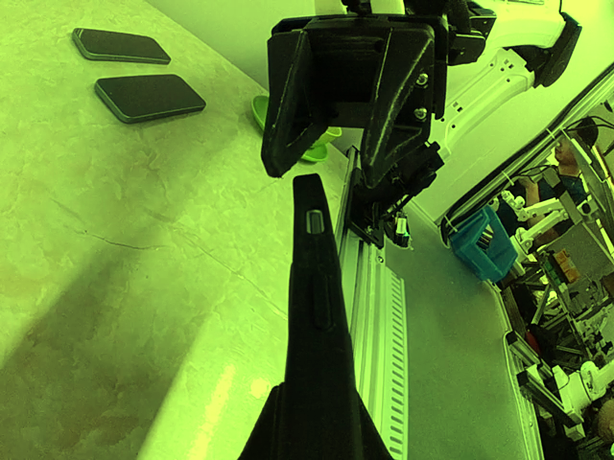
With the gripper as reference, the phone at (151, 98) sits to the left.
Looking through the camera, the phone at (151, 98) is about 13.1 in away.
